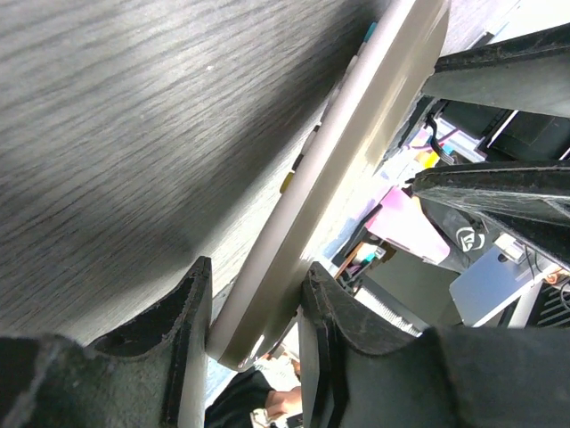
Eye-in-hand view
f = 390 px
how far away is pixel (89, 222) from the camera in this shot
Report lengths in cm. 8.0 centimeters.
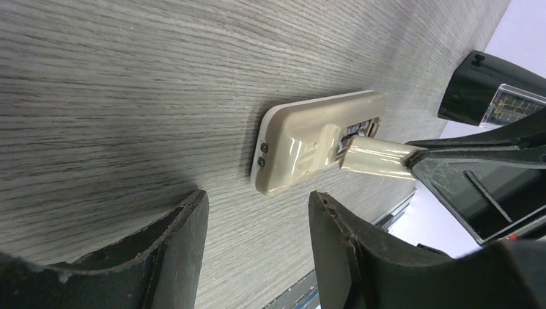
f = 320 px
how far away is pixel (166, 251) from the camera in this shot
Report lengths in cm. 8.0 centimeters.
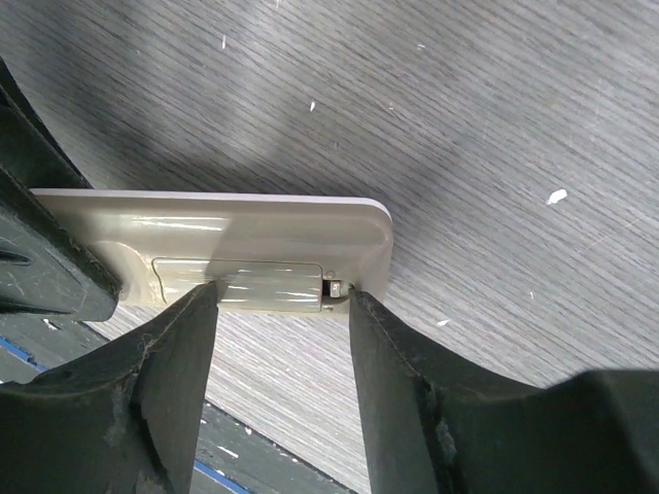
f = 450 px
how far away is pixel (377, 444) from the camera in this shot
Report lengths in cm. 10.0 centimeters.
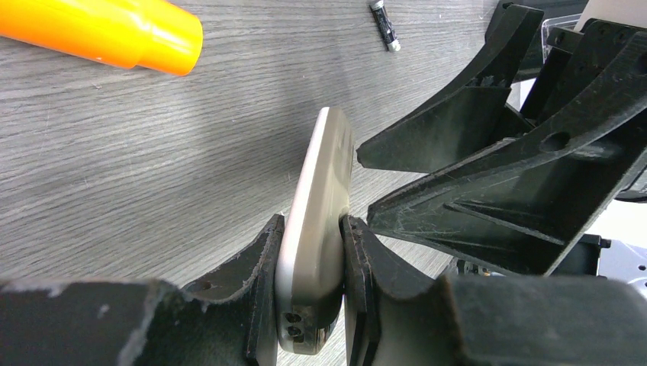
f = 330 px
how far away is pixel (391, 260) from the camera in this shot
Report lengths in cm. 9.4 centimeters.
